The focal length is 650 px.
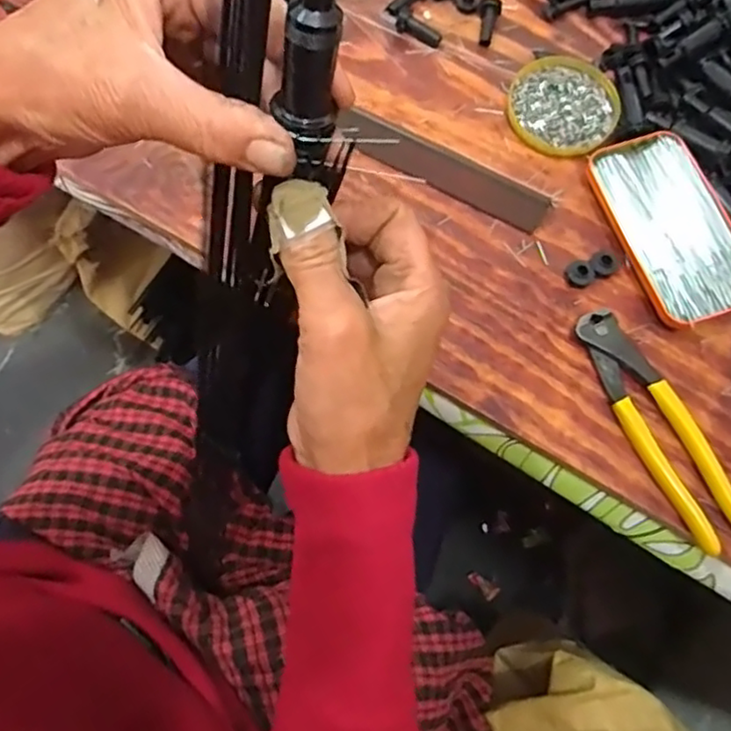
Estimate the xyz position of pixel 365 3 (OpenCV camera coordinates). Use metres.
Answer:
(0.001, -0.304, 0.540)

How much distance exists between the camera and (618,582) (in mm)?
1090

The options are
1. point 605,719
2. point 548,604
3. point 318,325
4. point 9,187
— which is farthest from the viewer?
point 548,604

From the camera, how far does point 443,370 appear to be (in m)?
0.442

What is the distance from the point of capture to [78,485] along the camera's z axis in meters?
0.551

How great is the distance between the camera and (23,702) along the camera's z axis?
28.5cm

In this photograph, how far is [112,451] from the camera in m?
0.567

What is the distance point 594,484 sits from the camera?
432mm

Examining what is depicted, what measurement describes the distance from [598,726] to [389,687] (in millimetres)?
419

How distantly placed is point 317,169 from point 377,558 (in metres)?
0.151

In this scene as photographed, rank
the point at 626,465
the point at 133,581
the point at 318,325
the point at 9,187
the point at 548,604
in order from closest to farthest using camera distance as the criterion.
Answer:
the point at 318,325 → the point at 9,187 → the point at 626,465 → the point at 133,581 → the point at 548,604

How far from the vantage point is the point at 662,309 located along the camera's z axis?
17.94 inches

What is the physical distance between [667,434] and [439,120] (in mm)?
285

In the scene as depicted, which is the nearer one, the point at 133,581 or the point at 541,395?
the point at 541,395

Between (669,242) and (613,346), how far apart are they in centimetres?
9.7

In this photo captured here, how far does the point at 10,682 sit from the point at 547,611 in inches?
38.23

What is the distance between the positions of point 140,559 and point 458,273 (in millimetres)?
317

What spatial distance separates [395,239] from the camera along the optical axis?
27.0 cm

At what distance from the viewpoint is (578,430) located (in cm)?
43.6

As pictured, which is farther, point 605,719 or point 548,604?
point 548,604

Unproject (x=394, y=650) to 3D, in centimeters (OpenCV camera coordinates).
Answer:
(1.2, 11.6, 27.1)

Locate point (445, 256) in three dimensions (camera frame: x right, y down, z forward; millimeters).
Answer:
(58, -78, 470)
